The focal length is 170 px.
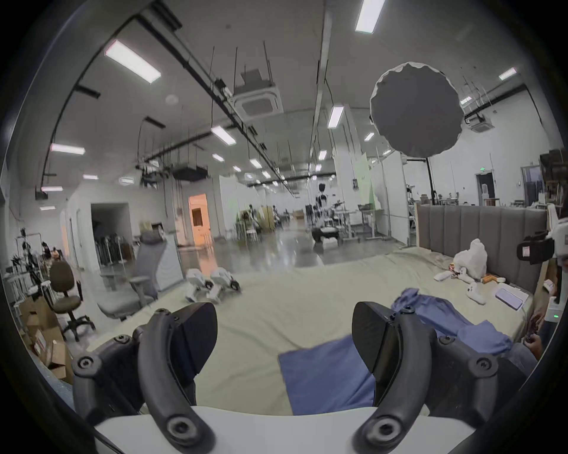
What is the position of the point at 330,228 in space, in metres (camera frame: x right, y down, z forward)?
(1.200, 0.019, 4.319)

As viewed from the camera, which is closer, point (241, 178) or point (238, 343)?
point (238, 343)

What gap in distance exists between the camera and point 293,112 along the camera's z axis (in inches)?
235.17

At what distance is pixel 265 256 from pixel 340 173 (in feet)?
14.37

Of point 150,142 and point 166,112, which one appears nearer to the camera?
point 166,112

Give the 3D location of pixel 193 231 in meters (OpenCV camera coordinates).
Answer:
(-4.188, 0.183, 7.040)

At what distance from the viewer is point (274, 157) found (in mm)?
8252

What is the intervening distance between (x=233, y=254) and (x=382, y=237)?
3956 millimetres

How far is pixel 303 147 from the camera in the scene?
8.01 meters

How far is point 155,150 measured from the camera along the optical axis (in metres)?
6.10

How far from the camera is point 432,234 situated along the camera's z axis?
0.94 m

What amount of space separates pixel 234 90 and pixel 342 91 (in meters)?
4.42

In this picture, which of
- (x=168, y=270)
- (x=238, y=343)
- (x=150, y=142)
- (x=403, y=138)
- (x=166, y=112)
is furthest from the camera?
(x=150, y=142)

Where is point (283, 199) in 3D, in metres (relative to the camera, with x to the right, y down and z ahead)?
(-0.060, -1.369, 8.026)

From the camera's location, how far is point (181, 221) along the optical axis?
689.3cm

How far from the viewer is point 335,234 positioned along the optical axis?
4.17m

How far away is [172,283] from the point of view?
89.66 inches

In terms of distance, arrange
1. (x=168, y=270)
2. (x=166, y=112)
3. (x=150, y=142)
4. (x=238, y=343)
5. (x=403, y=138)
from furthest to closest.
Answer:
(x=150, y=142), (x=166, y=112), (x=168, y=270), (x=403, y=138), (x=238, y=343)

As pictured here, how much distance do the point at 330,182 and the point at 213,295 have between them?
7.80 meters

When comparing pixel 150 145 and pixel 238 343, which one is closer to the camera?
pixel 238 343

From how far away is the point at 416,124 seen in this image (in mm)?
886

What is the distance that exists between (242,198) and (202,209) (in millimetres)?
1961

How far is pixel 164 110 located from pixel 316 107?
538.0cm
